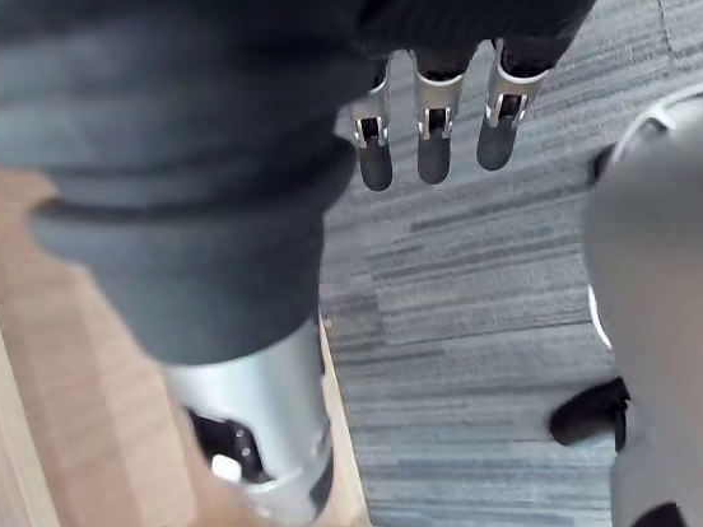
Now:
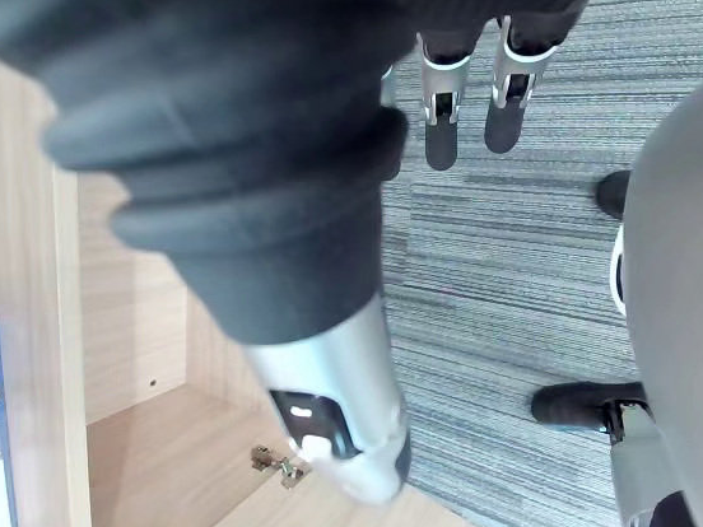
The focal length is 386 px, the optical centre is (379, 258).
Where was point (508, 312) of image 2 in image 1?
[494, 340]
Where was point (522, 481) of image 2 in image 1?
[567, 503]
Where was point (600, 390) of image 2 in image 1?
[603, 392]
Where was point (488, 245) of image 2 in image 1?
[455, 282]
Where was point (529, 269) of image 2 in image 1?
[498, 294]
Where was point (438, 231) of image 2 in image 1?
[403, 284]
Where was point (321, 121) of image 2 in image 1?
on the gripper
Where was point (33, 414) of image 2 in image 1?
out of view
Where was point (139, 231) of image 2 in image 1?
on the gripper
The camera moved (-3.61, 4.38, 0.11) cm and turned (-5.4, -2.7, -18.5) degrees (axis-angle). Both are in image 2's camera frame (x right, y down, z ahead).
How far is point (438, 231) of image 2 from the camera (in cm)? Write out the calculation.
Match in image 1: (403, 284)
Lens distortion: small
Corrected for the turn = (403, 284) rotated by (5.4, 2.7, 18.5) degrees = (417, 257)
Parallax in y = 257 − 231 = 26 px
Pixels from centre = 257 − 258 = -1 px
Depth = (focal length × move down − pixels from centre × move ahead) ÷ parallax = (386 × 4.38 − (-1) × 0.11) ÷ 26 = (1690.68 − (-0.11)) ÷ 26 = 1690.79 ÷ 26 = 65.0 cm
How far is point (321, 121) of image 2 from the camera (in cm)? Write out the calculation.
Match in image 1: it moves with the camera, so can't triangulate
Depth by eye ≈ 4.4 cm
